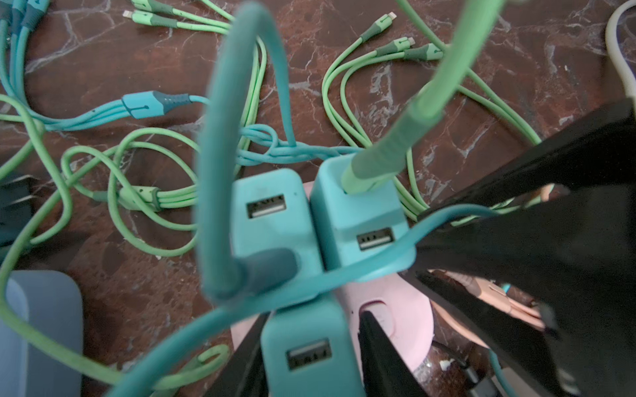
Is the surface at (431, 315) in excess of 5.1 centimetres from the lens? Yes
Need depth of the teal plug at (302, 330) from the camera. 6.4 centimetres
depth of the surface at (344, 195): 7.4 centimetres
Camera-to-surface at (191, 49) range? 17.7 centimetres
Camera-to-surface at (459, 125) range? 17.2 centimetres
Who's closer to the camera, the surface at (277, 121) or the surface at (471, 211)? The surface at (471, 211)
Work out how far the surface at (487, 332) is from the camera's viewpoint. 7.8 centimetres
